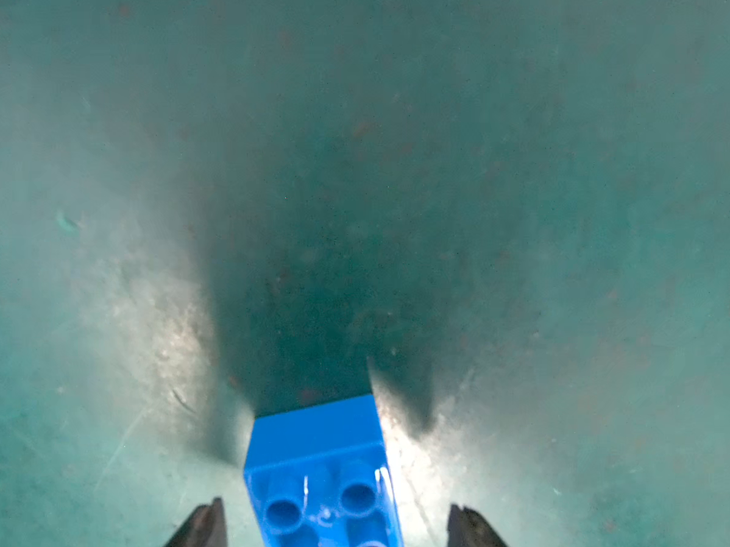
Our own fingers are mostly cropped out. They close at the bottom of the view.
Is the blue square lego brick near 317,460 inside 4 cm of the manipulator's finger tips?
Yep.
